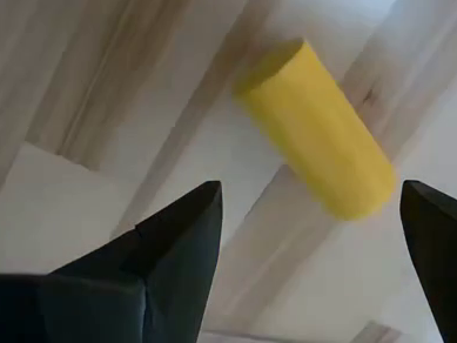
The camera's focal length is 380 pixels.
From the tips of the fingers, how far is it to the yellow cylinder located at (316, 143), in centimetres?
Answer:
Approx. 2.0 cm.
